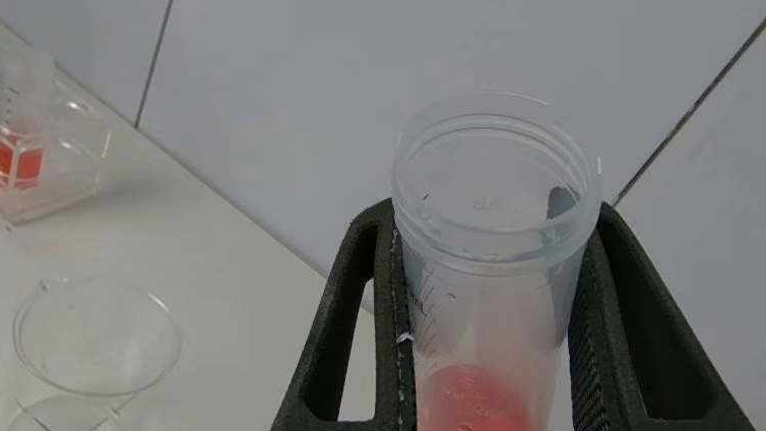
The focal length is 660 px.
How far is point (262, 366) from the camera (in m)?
0.500
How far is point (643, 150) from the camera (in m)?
0.457
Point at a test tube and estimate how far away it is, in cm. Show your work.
Location: (29, 68)
Edges: (15, 188), (30, 51)
Apparent span = √((30 - 15)² + (188 - 51)²) = 138 px
Actual span ≈ 9.9 cm
Distance = focal length × actual span / apparent span = 660 × 9.9 / 138 = 47.3 cm
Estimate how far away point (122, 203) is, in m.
0.556
